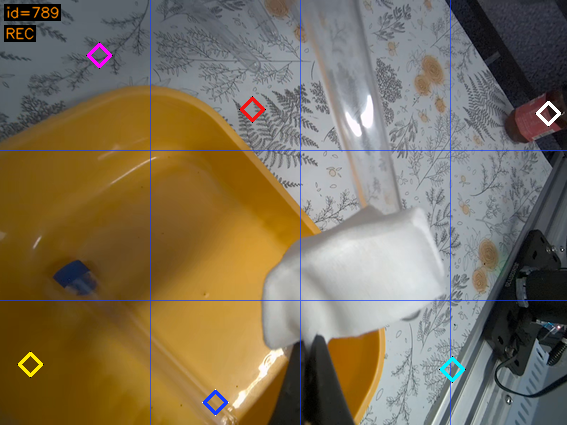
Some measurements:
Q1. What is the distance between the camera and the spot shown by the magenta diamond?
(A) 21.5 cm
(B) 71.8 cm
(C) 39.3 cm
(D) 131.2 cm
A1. A

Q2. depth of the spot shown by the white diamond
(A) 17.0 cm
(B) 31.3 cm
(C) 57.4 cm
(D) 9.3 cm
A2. B

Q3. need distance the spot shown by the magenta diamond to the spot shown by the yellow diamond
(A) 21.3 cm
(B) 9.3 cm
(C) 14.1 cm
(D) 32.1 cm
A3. A

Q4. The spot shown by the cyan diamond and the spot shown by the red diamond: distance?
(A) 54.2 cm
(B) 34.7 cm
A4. B

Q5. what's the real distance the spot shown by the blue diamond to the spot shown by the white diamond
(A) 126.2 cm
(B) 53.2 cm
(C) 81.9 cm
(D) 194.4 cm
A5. B

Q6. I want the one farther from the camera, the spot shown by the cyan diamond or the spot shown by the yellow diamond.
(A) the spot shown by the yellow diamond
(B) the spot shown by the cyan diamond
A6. B

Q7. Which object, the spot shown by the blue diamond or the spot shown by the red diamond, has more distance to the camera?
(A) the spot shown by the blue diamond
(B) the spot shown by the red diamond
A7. B

